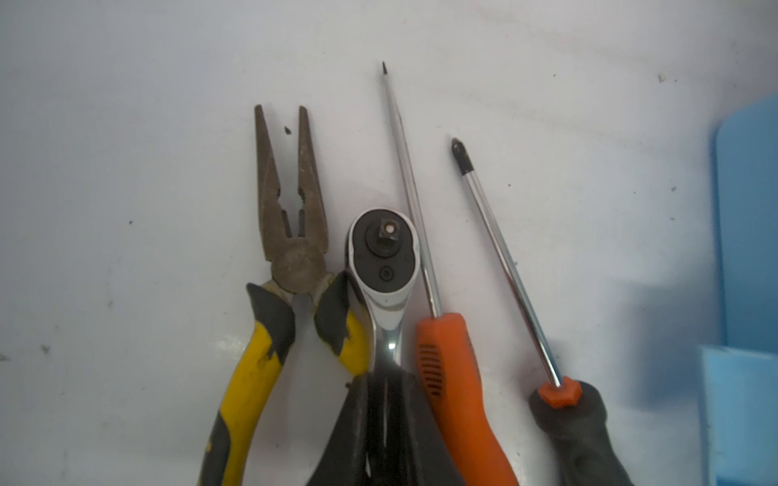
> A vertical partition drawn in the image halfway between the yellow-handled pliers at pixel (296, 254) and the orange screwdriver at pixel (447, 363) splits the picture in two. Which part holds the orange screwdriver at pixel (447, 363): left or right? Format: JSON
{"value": "right"}
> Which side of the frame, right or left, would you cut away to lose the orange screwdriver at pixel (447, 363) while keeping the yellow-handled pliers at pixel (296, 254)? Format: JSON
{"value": "right"}
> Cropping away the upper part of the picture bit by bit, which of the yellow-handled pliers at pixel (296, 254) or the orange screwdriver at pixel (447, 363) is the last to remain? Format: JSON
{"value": "the orange screwdriver"}
